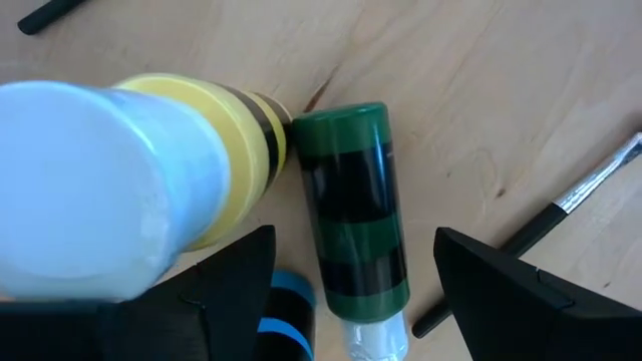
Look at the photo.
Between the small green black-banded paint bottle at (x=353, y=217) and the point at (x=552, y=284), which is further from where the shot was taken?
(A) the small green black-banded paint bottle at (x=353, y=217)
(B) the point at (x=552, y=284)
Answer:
(A) the small green black-banded paint bottle at (x=353, y=217)
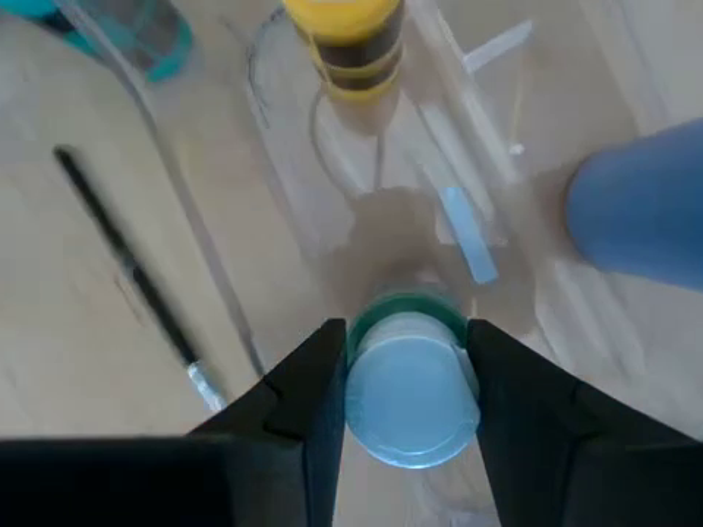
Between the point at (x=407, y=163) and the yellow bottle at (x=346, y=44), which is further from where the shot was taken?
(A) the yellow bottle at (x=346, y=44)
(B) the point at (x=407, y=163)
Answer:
(B) the point at (x=407, y=163)
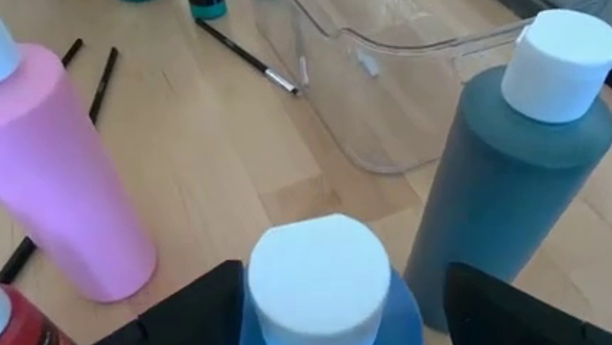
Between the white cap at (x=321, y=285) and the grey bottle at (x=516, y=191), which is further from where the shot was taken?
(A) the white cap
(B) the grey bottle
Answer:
(B) the grey bottle
